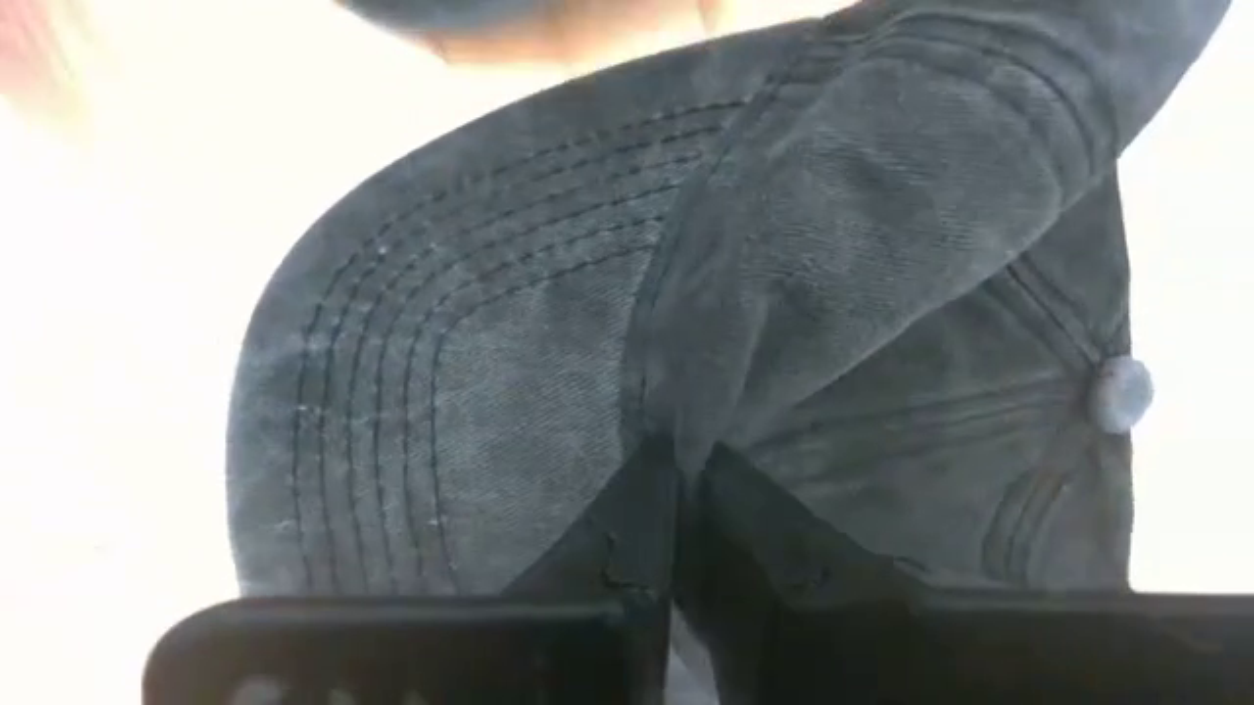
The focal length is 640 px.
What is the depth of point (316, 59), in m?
0.130
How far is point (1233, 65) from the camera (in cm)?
13.9
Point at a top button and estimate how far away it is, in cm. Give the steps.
Location: (1121, 394)
Edges: (1103, 429), (1137, 361)
Size in the image = √((1137 - 1103)² + (429 - 361)²) = 76 px
Real size ≈ 1.6 cm
Depth = focal length · real size / size in the image = 640 · 1.6 / 76 = 13.5 cm
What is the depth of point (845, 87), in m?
0.107
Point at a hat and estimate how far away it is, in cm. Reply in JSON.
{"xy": [765, 247], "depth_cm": 10.5}
